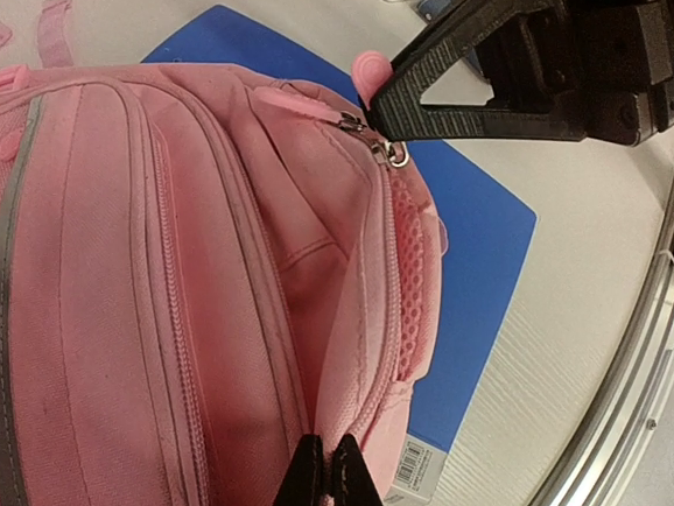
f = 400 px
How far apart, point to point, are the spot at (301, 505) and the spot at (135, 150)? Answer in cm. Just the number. 14.0
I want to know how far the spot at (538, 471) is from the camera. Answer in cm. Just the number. 25.5
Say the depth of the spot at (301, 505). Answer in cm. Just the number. 6.3
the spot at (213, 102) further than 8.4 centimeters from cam yep
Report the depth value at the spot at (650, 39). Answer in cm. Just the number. 8.5
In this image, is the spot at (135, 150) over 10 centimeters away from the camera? yep
